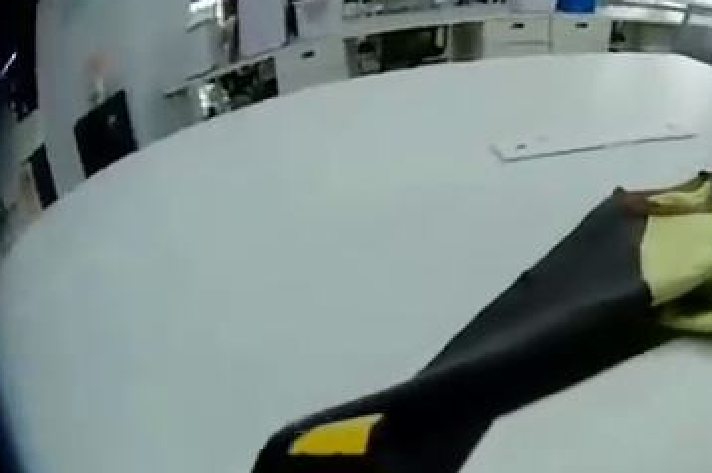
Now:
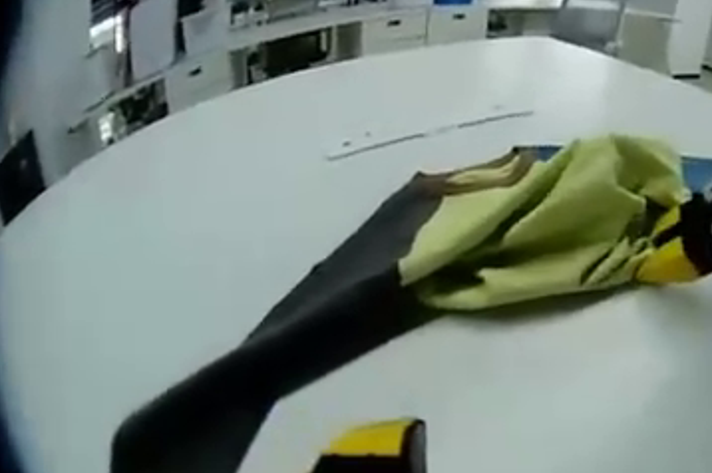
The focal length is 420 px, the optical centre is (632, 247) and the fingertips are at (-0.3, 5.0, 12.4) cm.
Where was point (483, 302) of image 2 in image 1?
out of view
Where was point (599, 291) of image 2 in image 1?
out of view
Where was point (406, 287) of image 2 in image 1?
[655, 308]
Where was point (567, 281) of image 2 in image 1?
out of view
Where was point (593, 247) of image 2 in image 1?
out of view
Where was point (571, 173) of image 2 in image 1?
out of view
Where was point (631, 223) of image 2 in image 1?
out of view
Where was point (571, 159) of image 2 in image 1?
out of view
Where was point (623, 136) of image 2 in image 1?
out of view
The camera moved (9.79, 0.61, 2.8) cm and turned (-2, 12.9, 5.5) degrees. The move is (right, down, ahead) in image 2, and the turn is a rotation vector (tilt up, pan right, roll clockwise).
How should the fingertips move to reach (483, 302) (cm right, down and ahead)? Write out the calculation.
In image 1: out of view, so can't triangulate
Depth ≈ 25.4 cm
Right of the camera ≈ -9.5 cm
Down from the camera ≈ 3.5 cm
From the fingertips = (right, down, depth) - fingertips = (-9.5, 3.5, 25.4) - (-0.3, 5.0, 12.4) = (-9.2, -1.5, 13.0) cm
Between the fingers? no
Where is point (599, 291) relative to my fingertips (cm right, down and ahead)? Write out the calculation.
In image 1: out of view, so can't triangulate
Depth ≈ 30.0 cm
Right of the camera = (x - centre x) × depth / focal length = (599 - 632) × 30.0 / 420 = -2.4 cm
Down from the camera = (y - centre y) × depth / focal length = (291 - 247) × 30.0 / 420 = 3.1 cm
From the fingertips = (right, down, depth) - fingertips = (-2.4, 3.1, 30.0) - (-0.3, 5.0, 12.4) = (-2.1, -1.9, 17.6) cm
Between the fingers? no
